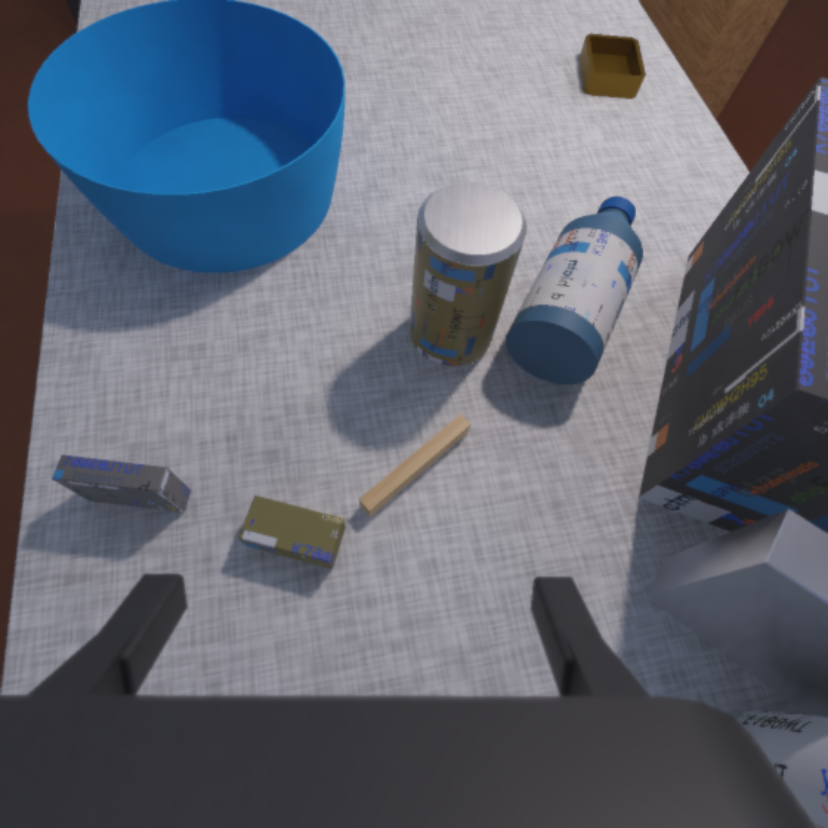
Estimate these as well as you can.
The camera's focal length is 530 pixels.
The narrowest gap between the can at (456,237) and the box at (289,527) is 14.0 cm.
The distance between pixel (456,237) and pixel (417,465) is 14.7 cm.
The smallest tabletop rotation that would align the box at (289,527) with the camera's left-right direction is 14 degrees.
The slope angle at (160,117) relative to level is 76 degrees.
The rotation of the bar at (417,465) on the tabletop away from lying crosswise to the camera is 43 degrees.
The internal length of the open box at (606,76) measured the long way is 6.3 cm.
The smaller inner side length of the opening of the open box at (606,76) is 4.9 cm.
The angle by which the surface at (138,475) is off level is 0 degrees.
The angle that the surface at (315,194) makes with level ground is 79 degrees.
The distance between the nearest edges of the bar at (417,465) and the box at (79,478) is 11.4 cm.
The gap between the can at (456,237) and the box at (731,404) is 13.5 cm.
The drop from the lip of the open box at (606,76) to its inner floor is 1.7 cm.
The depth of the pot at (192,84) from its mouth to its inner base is 9.3 cm.
